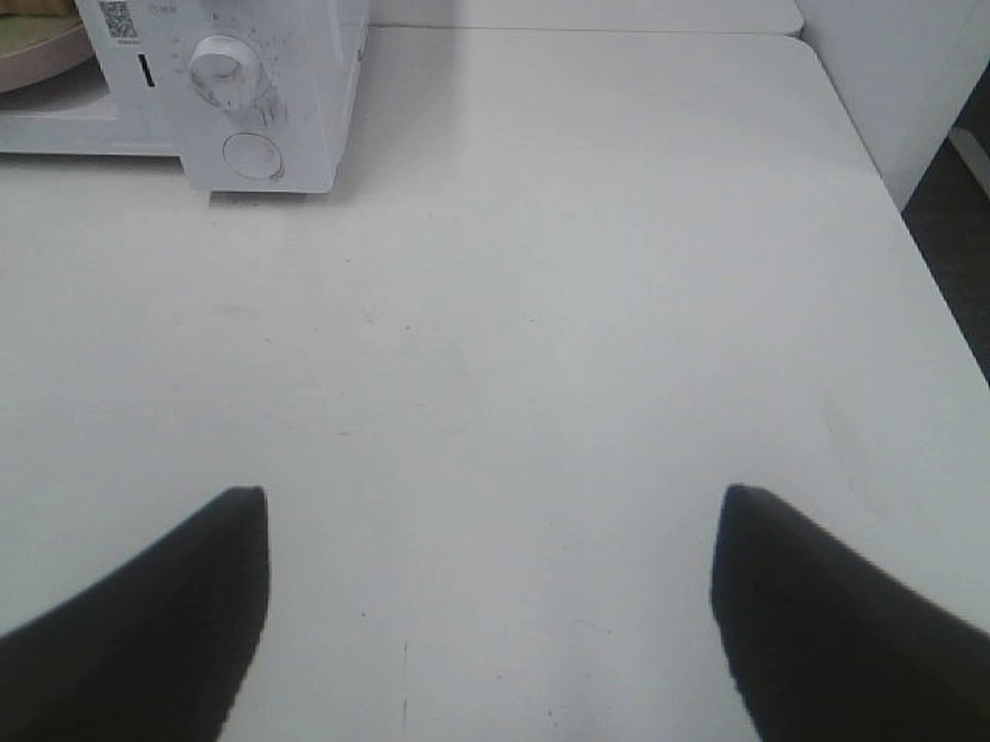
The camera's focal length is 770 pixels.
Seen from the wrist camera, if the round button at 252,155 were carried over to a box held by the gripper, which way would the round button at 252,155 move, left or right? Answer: Right.
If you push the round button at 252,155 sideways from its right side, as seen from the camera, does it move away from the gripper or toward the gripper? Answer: Away from the gripper.
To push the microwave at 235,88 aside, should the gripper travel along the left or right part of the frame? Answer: Left.
